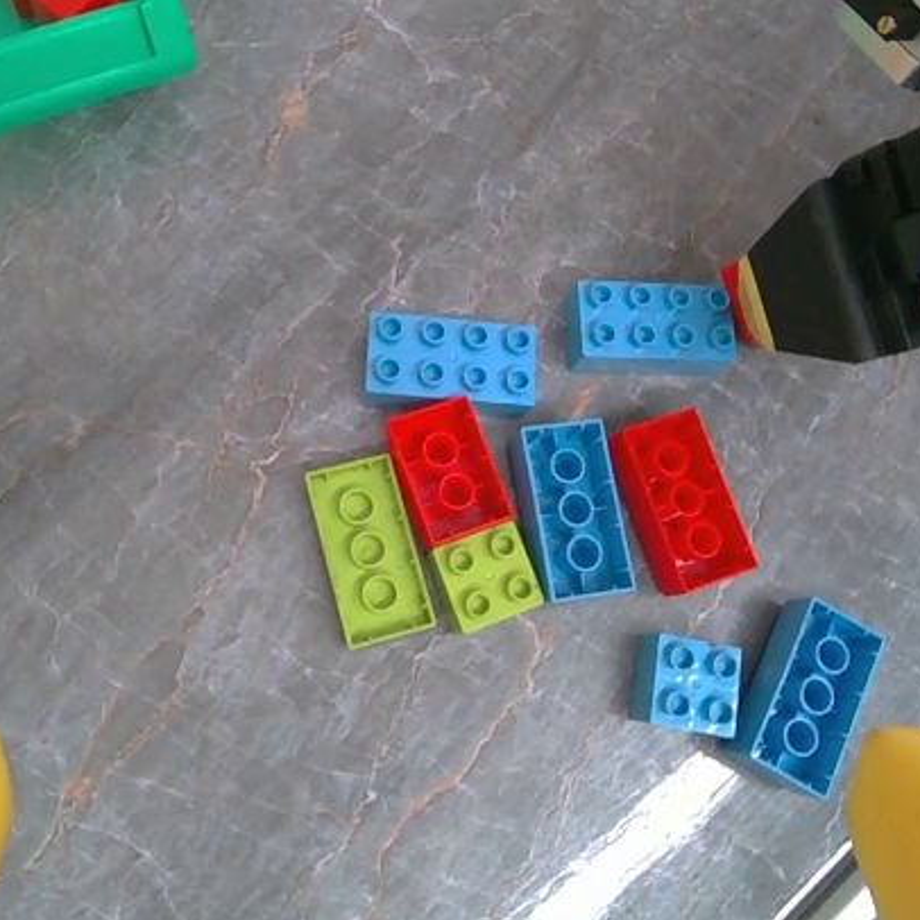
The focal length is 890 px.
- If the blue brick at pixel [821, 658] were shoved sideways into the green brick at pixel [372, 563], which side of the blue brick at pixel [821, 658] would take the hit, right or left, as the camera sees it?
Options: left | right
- left
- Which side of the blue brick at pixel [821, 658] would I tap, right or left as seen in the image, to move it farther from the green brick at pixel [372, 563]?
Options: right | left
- left
